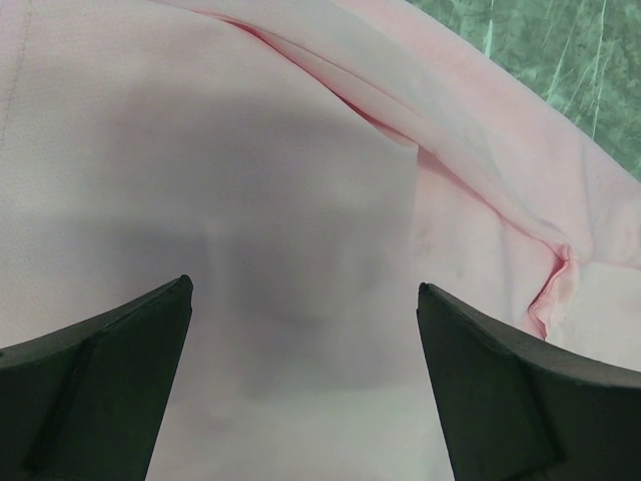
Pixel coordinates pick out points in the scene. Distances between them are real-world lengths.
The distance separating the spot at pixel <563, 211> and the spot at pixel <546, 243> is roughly 2.6 cm.
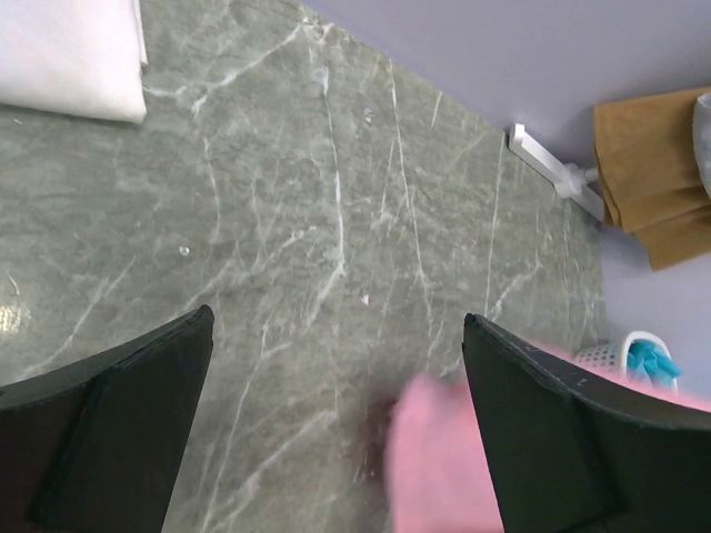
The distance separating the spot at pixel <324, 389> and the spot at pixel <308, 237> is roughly 13.4 cm.
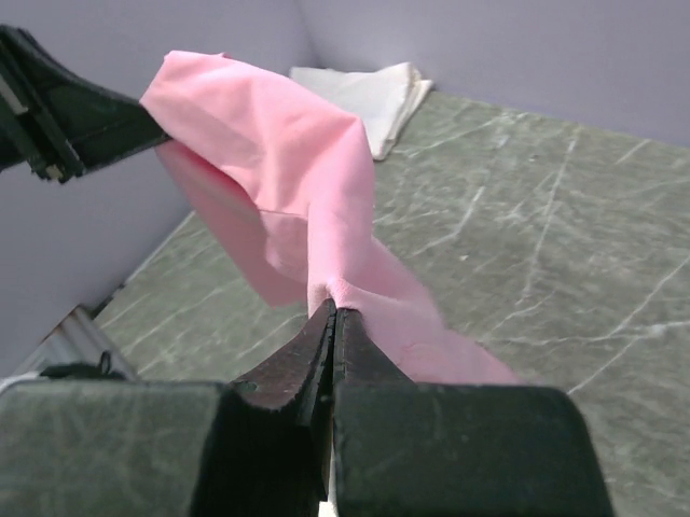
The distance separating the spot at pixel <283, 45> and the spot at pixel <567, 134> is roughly 59.3 cm.
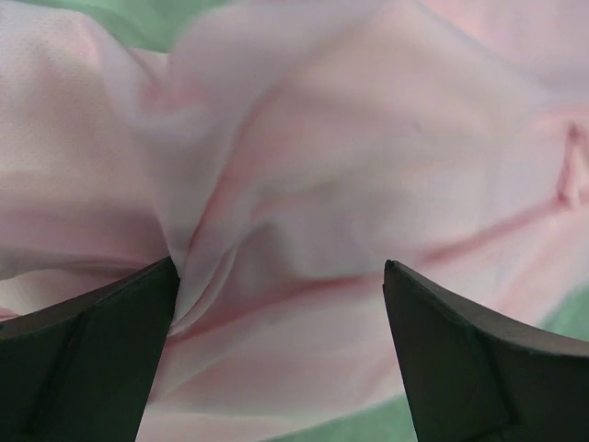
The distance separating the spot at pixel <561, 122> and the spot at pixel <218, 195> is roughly 19.7 cm.
